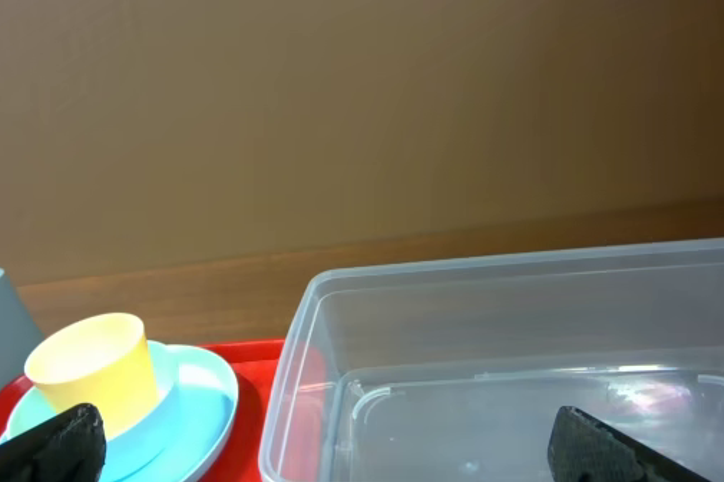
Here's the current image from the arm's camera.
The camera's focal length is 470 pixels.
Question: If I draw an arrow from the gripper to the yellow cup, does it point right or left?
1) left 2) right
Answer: 1

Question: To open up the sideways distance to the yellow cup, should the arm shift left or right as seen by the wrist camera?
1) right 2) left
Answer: 1

